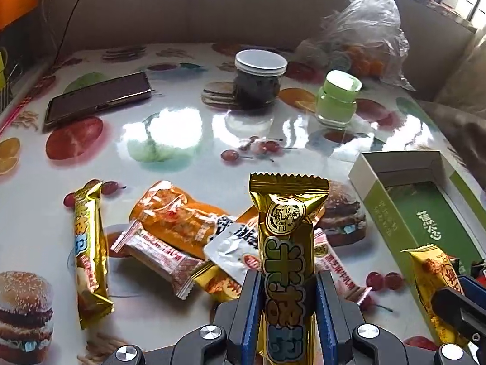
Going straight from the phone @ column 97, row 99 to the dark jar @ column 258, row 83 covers 9in.
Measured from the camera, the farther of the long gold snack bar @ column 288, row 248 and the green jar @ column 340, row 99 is the green jar.
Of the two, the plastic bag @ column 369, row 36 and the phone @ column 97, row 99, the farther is the plastic bag.
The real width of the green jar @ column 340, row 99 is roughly 2in.
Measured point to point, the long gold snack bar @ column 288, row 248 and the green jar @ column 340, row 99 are 11in apart.
